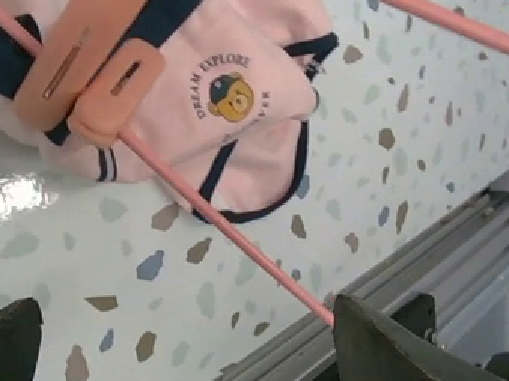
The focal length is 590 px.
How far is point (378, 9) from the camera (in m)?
0.399
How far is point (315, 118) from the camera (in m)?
0.369
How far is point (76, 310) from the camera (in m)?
0.272
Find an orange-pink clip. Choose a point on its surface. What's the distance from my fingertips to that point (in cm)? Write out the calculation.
Where the fingertips would meet: pixel (187, 306), depth: about 14.8 cm
Orange-pink clip: pixel (106, 107), depth: about 15.4 cm
Ahead = object depth - fingertip depth = 15.4 - 14.8 = 0.6 cm
Right of the fingertips: about -2.2 cm
Down from the fingertips: about -5.1 cm
Straight-line distance = sqrt(ahead^2 + right^2 + down^2) = sqrt(0.6^2 + (-2.2)^2 + (-5.1)^2) = 5.6 cm
